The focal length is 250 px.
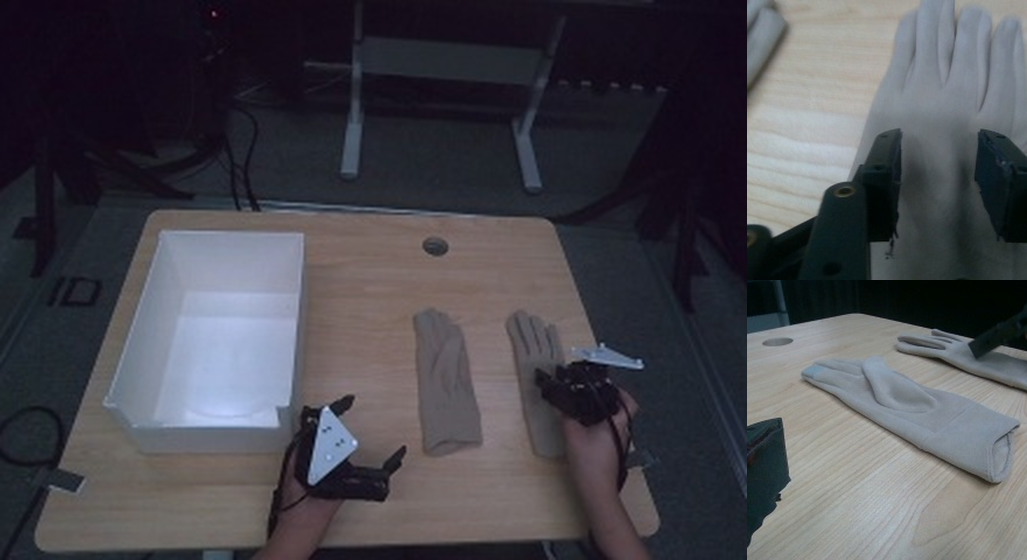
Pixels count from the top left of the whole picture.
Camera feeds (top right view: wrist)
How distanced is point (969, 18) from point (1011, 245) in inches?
5.05

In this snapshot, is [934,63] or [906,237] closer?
[906,237]

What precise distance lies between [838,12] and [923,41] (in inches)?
3.47

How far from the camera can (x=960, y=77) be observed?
4.73 inches

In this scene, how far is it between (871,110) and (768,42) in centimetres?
9.0

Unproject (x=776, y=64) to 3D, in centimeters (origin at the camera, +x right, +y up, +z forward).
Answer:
(-7.2, 5.0, 17.6)

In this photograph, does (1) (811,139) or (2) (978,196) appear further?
(1) (811,139)

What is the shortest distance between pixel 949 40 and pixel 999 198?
104 mm

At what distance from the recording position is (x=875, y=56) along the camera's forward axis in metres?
0.169

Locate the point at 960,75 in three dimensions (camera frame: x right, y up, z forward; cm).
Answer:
(3.7, 3.2, 12.1)

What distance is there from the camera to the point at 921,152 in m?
0.103

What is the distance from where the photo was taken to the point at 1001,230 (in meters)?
0.068

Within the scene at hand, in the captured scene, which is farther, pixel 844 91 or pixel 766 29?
pixel 766 29

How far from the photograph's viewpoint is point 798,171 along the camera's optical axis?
13.5 centimetres

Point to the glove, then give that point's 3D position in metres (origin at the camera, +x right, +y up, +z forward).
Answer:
[948,117], at (0.026, 0.010, 0.107)

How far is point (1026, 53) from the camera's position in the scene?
0.154m

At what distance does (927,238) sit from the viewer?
88 mm

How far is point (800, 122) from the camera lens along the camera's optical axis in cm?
15.0
